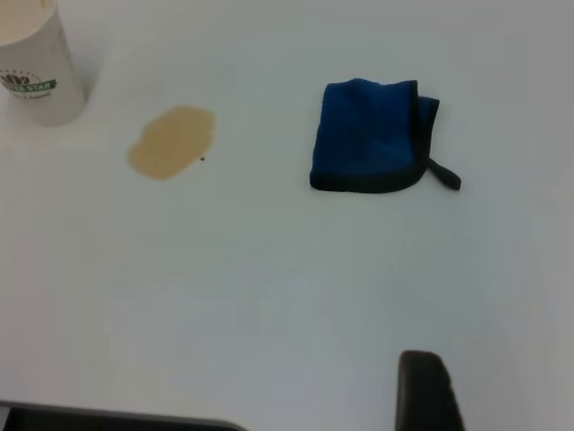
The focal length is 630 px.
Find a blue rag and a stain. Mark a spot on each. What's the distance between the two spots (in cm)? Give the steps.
Blue rag: pixel (376, 126), depth ≈ 59.6 cm
Stain: pixel (176, 138), depth ≈ 62.3 cm
Offset in the image plane ≈ 19.3 cm
Depth offset = 62.3 - 59.6 = 2.7 cm
Distance = √(offset in the image plane² + depth offset²) = √(19.3² + 2.7²) = 19.5 cm
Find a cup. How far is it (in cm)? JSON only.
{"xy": [18, 37], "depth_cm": 55.9}
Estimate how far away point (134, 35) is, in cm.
70.9
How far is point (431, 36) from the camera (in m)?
0.68
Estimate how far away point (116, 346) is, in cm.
50.8
